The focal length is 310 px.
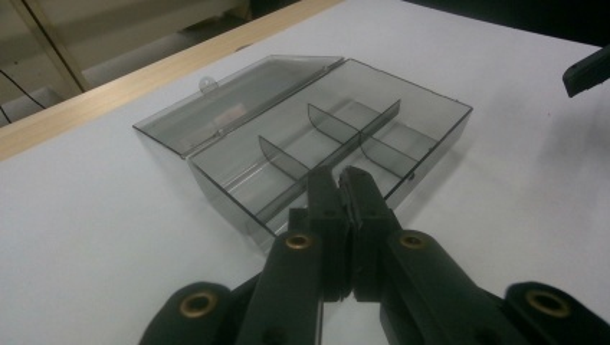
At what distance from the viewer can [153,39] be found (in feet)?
4.763

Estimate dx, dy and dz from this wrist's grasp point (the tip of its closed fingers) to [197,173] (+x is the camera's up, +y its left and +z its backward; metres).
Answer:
(0.007, 0.082, -0.098)

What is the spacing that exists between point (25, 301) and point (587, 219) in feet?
1.259

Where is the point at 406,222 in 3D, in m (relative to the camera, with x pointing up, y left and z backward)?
(-0.036, -0.073, -0.225)

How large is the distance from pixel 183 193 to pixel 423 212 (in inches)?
7.37

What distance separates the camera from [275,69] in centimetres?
37.0

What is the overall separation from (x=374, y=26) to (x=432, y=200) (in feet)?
1.020

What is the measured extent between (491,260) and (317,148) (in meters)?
0.156

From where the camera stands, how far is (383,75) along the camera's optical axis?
11.09 inches

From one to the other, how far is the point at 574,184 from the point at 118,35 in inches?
62.61

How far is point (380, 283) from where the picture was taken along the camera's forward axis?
79 millimetres

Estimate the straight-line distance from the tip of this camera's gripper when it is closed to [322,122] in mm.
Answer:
178

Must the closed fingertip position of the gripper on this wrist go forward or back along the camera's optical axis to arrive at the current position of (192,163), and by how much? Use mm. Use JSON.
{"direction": "forward", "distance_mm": 97}

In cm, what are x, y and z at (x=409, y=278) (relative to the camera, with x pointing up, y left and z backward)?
(-2.1, -2.0, -6.1)

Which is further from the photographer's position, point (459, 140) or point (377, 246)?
point (459, 140)

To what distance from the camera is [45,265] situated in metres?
0.212

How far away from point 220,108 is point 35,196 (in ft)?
0.570

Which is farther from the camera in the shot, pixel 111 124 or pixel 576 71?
pixel 111 124

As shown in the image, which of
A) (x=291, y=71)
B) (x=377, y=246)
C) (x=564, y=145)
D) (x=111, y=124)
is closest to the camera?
(x=377, y=246)

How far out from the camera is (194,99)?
336 mm

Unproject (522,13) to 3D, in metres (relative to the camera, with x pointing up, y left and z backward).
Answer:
(0.249, -0.340, -0.484)

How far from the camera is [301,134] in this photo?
29.2cm

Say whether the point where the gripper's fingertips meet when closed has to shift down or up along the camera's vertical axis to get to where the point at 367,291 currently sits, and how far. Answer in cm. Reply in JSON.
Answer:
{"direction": "down", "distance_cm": 2.3}

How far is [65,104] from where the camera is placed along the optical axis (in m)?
0.378

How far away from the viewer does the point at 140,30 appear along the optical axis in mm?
1384

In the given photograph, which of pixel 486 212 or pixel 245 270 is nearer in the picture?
pixel 245 270

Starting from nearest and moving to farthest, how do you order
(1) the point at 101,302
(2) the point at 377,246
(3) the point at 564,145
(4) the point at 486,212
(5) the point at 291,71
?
(2) the point at 377,246
(1) the point at 101,302
(4) the point at 486,212
(3) the point at 564,145
(5) the point at 291,71
